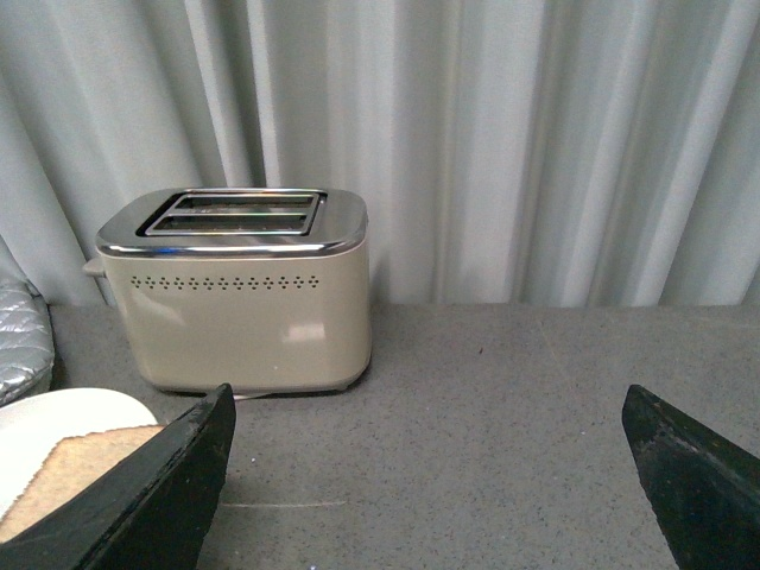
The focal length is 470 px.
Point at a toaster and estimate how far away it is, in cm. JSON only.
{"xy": [241, 284], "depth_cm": 42.3}
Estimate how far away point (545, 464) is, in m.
0.43
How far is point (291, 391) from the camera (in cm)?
49.7
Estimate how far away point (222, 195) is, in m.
0.51
